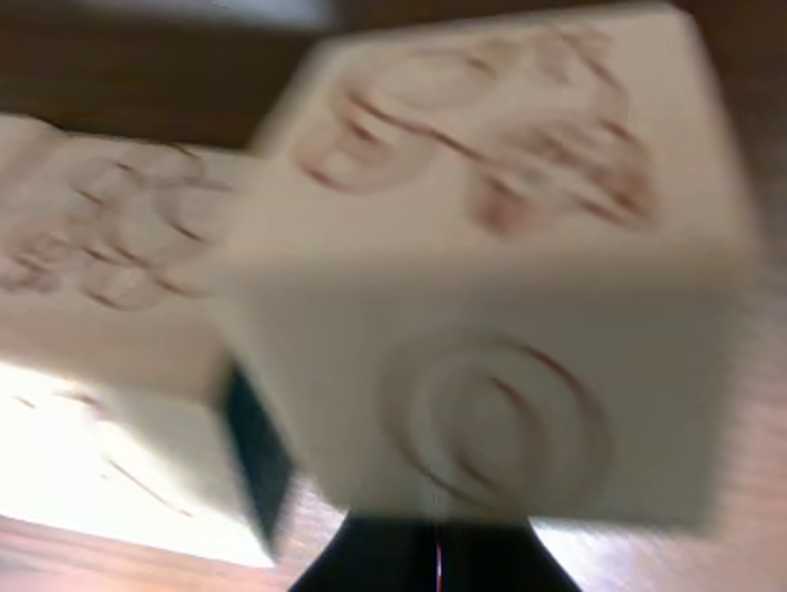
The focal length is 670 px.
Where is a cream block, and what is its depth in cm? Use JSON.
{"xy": [493, 244], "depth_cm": 3.9}
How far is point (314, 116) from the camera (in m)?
0.050
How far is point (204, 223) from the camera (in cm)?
6.0
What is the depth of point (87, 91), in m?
0.069
